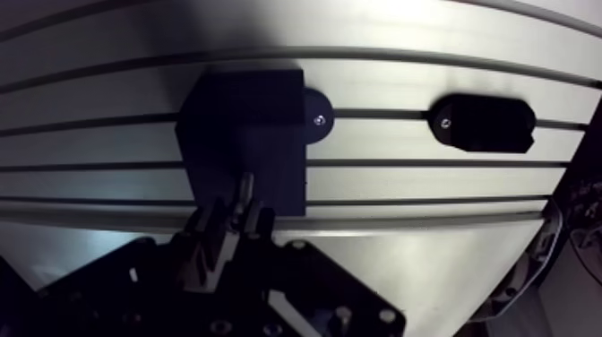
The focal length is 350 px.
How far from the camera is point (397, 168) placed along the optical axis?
0.966 feet

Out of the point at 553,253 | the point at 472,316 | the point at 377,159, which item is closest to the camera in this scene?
the point at 377,159

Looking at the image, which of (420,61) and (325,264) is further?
(420,61)

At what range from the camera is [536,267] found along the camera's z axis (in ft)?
1.24

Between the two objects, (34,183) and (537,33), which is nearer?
(537,33)

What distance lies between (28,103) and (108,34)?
0.400ft

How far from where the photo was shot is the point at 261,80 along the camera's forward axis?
0.22m

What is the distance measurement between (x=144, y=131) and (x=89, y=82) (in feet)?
0.21

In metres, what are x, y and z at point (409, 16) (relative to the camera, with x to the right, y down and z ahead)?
(0.075, -0.107, 0.202)

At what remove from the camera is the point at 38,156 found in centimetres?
28.3

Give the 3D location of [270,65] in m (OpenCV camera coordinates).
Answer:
(-0.018, -0.078, 0.230)

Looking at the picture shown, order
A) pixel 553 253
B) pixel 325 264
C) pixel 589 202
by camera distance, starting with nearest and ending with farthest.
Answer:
pixel 325 264 → pixel 589 202 → pixel 553 253

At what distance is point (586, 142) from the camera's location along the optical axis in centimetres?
139.3

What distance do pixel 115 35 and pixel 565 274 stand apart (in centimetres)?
286.1

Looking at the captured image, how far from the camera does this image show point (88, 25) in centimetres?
19.9

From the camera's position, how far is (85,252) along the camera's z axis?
0.38 m

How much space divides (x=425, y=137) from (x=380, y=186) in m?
0.07

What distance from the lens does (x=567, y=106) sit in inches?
9.45

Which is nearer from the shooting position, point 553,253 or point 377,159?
point 377,159

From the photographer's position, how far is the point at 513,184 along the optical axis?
308 mm

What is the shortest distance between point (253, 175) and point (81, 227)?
0.27 m

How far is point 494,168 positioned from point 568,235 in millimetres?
2049

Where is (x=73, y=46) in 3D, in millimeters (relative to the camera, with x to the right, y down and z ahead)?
(-172, -101, 208)
